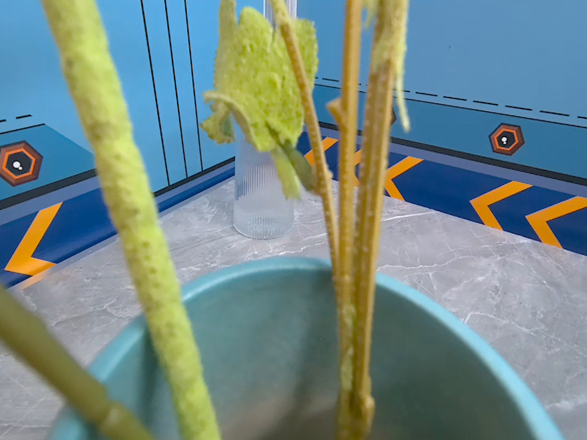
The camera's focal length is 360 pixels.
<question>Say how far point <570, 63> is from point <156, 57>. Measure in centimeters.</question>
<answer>~55.6cm</answer>
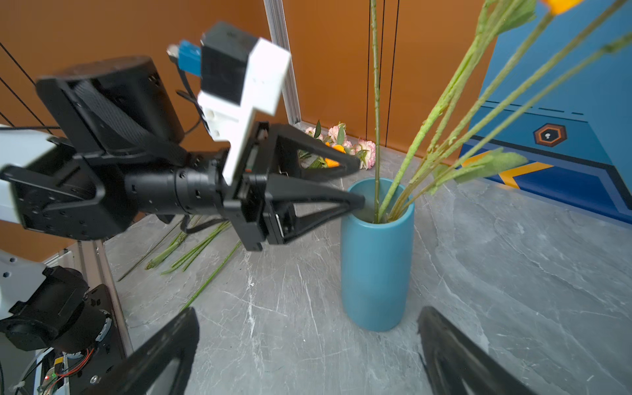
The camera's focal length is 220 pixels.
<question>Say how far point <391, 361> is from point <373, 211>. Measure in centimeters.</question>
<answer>~20.6cm</answer>
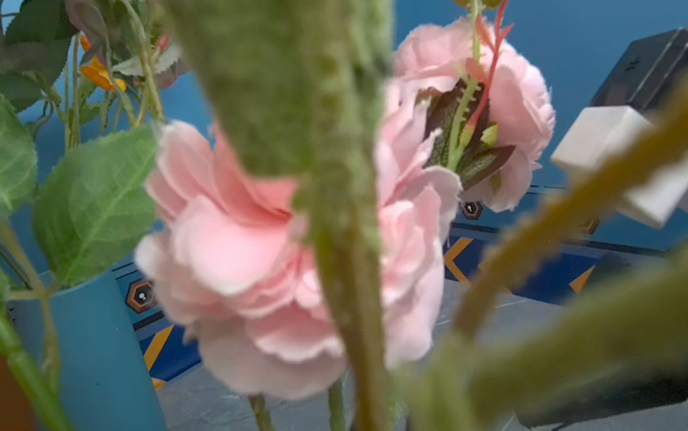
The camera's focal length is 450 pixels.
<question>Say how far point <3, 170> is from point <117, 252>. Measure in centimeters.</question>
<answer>~4.2cm</answer>
